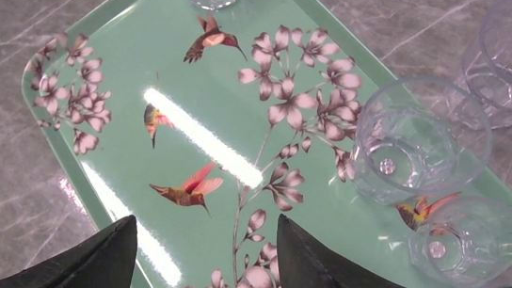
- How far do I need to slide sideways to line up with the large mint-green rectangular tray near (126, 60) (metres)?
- Left by 0.098 metres
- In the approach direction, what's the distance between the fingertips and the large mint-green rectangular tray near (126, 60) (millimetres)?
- 281 millimetres
